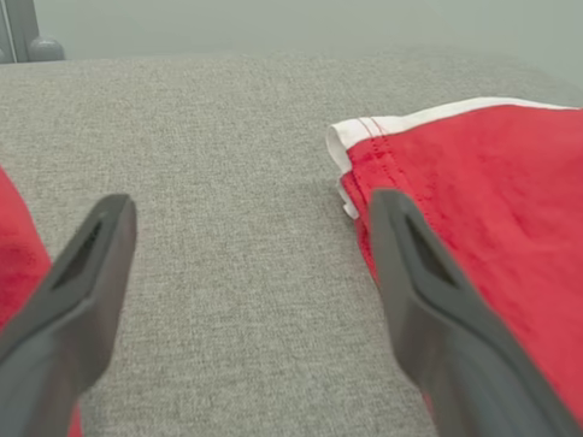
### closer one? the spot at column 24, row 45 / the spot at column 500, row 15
The spot at column 24, row 45

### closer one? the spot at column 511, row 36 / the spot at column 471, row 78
The spot at column 471, row 78

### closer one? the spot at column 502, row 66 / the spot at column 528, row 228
The spot at column 528, row 228

